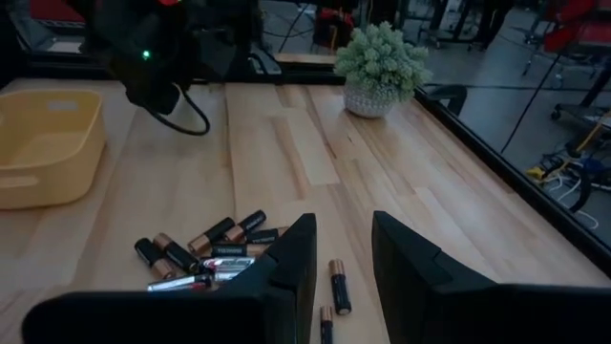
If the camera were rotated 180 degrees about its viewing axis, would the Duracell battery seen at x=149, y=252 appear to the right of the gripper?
yes

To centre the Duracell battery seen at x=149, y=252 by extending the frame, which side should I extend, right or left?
left

